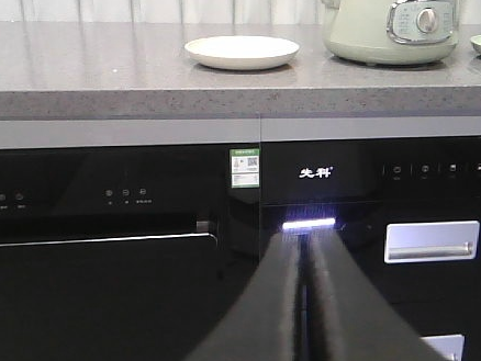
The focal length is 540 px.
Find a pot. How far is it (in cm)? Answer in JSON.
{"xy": [372, 24], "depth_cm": 89.5}
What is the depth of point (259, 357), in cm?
7.2
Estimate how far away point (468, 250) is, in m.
0.954
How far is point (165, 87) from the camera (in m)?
0.796
